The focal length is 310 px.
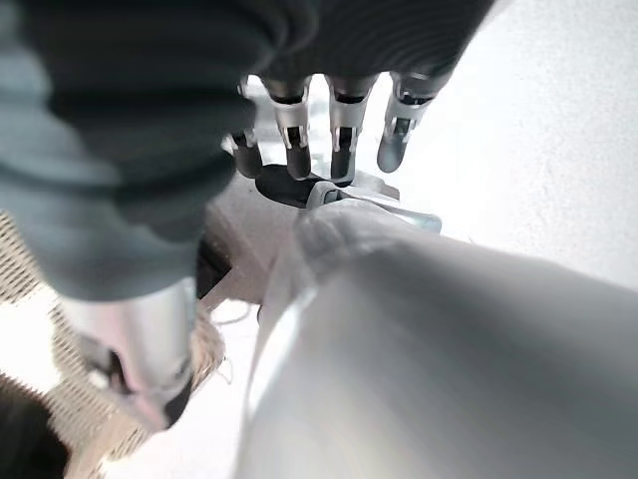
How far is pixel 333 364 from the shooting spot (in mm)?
120

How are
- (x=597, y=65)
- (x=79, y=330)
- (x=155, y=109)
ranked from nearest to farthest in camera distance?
1. (x=155, y=109)
2. (x=79, y=330)
3. (x=597, y=65)

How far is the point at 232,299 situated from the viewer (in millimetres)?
657

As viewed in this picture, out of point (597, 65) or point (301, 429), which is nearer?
point (301, 429)

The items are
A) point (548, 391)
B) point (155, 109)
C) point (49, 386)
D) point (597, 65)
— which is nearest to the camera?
point (155, 109)

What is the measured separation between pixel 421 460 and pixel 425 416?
0.012 meters

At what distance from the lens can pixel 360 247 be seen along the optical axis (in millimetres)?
170

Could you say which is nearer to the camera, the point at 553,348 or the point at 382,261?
the point at 553,348

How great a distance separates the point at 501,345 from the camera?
0.109 m

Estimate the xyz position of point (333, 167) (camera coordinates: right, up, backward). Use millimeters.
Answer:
(19, 54, -198)

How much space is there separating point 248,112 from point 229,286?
610mm

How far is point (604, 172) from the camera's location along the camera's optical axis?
58.6 centimetres

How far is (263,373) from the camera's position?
140mm

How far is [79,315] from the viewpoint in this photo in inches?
2.77

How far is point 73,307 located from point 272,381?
0.277 feet

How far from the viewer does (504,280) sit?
16.6 centimetres

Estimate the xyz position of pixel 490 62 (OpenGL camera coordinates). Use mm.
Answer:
(321, 327, -544)

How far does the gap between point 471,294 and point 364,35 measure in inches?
4.09

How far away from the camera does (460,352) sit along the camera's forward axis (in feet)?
0.339

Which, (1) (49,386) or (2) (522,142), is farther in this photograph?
(2) (522,142)

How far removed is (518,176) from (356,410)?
25.71 inches

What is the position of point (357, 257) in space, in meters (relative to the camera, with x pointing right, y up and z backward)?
(0.028, -0.002, -0.164)

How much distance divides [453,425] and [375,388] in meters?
0.025
